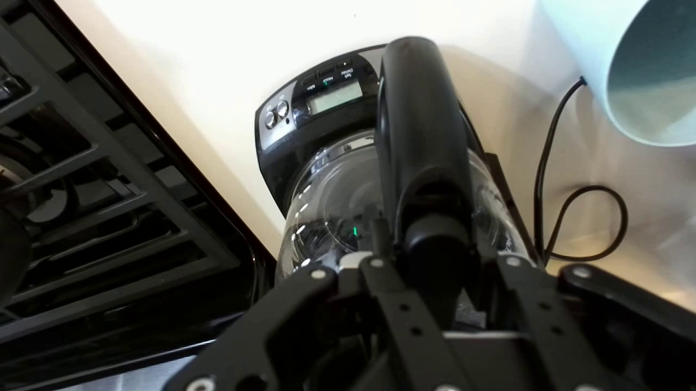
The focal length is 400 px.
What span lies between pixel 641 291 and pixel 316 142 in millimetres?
191

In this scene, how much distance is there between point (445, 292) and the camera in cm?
14.0

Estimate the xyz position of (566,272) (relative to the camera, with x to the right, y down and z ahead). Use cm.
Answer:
(6.6, 2.3, 12.1)

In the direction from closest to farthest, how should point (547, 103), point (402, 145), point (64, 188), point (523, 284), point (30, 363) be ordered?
point (523, 284)
point (402, 145)
point (547, 103)
point (64, 188)
point (30, 363)

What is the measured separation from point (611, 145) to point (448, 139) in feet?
0.865

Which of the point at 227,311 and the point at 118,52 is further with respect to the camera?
the point at 227,311

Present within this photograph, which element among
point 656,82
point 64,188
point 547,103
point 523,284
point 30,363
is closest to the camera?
point 523,284

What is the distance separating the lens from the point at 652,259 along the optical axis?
408 mm

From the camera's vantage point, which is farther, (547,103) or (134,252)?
(134,252)

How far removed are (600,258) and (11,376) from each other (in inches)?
26.90

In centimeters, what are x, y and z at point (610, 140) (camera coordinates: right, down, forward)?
(21.3, -4.7, 32.7)

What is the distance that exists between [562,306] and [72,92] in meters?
0.317

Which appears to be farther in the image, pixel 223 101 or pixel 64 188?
pixel 64 188

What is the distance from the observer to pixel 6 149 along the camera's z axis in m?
0.347

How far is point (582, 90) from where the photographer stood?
300 mm

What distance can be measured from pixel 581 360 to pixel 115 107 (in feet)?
1.127

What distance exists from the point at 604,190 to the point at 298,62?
28.5 cm

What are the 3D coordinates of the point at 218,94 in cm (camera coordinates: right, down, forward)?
(-10.1, -7.9, 30.5)

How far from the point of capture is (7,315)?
0.451m

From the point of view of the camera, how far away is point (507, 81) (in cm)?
29.6

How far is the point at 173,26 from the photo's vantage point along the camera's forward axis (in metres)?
0.274

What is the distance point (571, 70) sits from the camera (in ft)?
0.952

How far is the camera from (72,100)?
0.904ft
